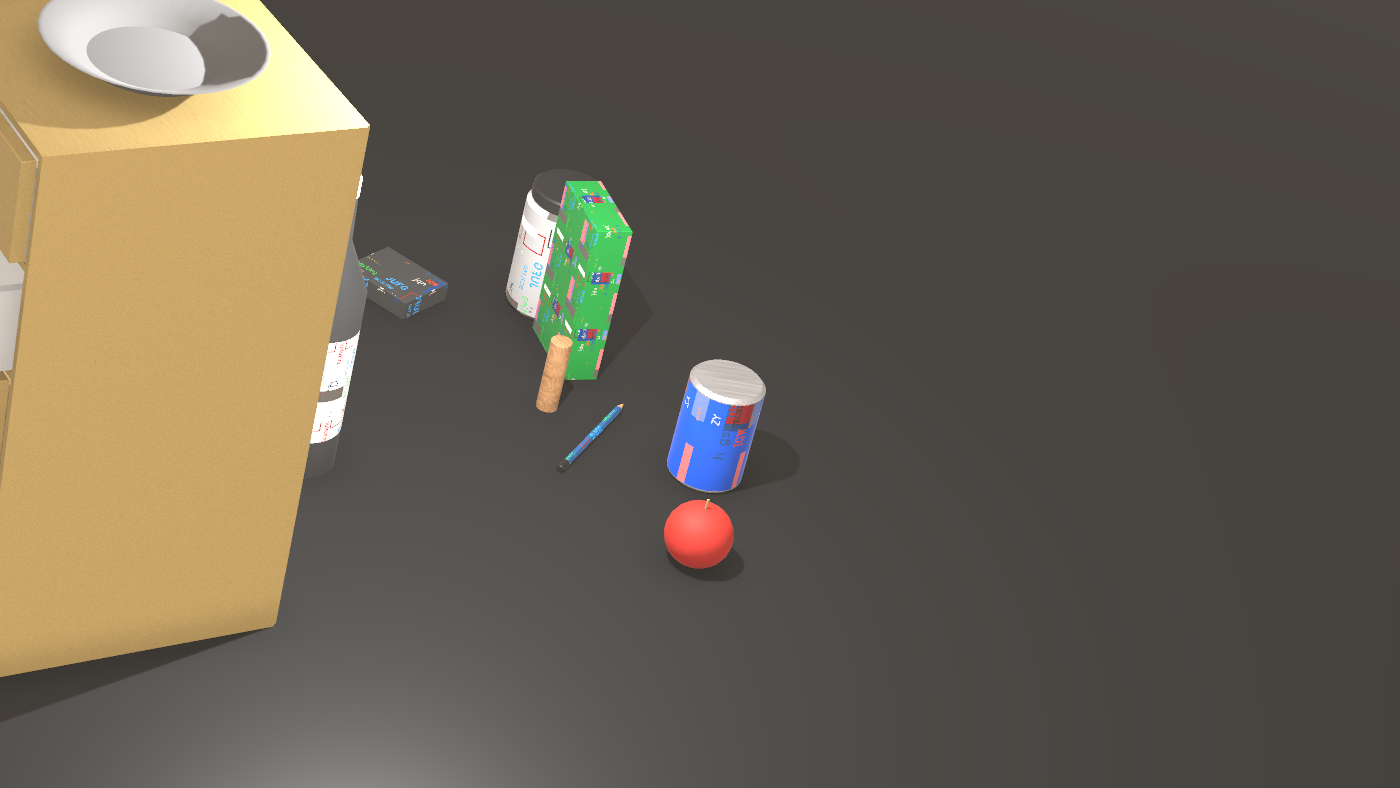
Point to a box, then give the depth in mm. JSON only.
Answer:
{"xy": [400, 283], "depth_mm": 3128}

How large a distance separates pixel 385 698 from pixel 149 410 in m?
0.339

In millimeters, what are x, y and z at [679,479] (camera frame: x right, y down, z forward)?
(-20, 82, 2975)

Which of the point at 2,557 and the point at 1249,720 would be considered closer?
the point at 2,557

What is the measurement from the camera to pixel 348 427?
9.626 ft

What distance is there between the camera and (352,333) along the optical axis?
109.52 inches

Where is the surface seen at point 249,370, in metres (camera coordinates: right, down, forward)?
(-0.359, -0.019, 2.479)

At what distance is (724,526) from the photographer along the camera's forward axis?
9.332 feet

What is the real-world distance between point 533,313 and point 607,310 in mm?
130

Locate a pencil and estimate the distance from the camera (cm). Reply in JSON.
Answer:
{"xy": [589, 438], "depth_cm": 299.6}

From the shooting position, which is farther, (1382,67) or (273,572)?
(1382,67)

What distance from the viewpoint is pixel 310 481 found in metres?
2.848

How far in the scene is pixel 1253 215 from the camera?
3.730 metres

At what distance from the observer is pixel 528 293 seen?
10.332 ft

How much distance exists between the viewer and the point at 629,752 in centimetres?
262.6

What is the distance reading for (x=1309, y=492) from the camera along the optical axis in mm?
3226

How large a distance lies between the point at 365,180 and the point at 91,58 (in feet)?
3.111

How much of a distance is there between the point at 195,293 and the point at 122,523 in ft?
0.719

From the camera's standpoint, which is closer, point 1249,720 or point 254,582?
point 254,582
